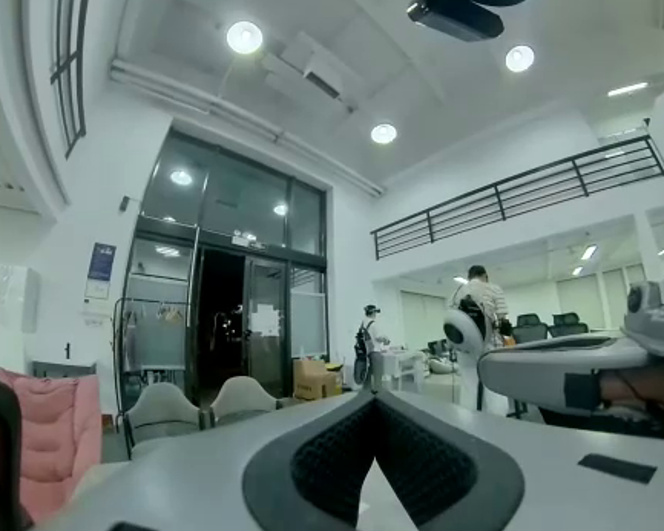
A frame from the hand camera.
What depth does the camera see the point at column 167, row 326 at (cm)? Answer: 300.7 centimetres, roughly.
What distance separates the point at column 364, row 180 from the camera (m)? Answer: Close to 5.828 metres.
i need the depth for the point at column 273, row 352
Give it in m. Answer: That's 4.080 metres.
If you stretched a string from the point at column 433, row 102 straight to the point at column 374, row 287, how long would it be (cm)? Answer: That's roughly 477.1 centimetres.
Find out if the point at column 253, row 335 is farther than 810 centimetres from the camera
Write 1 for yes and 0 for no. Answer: 0
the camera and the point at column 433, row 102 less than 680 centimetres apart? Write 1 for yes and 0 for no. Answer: 1
